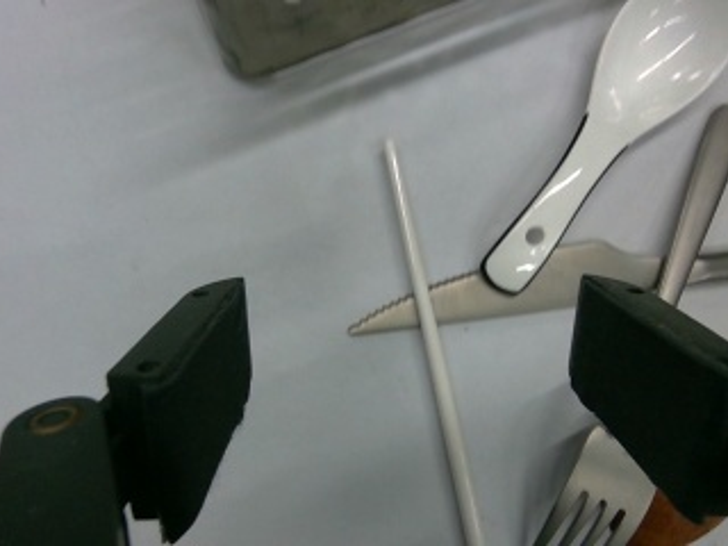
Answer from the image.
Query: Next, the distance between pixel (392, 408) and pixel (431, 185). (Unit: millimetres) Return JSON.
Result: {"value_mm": 79}
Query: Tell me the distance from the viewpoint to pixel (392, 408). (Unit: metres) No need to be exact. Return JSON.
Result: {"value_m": 0.16}
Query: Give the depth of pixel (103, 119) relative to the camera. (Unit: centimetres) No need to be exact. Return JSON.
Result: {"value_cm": 17}
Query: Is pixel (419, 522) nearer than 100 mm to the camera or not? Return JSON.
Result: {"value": false}
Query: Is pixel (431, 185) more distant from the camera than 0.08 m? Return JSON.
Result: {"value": true}
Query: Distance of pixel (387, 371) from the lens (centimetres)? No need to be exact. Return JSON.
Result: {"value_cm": 17}
